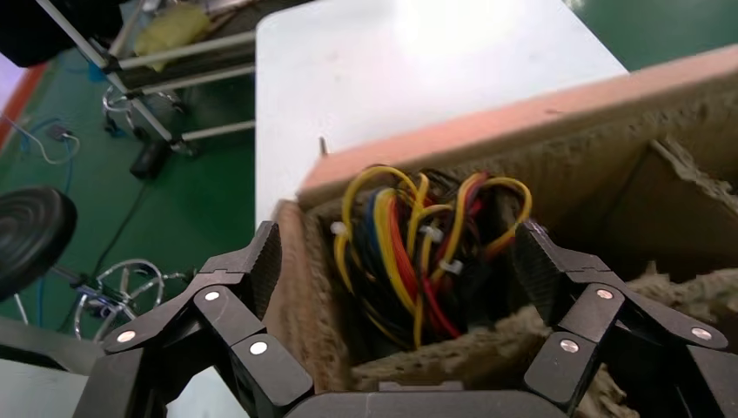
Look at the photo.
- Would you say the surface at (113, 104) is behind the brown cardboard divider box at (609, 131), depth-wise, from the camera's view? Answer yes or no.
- yes
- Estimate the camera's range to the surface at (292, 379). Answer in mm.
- 74 millimetres
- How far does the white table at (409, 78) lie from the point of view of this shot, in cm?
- 64.1 centimetres
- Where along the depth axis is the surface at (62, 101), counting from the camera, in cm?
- 240.4 centimetres
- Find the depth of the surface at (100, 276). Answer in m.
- 1.469 metres
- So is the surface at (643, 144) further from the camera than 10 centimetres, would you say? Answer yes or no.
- yes
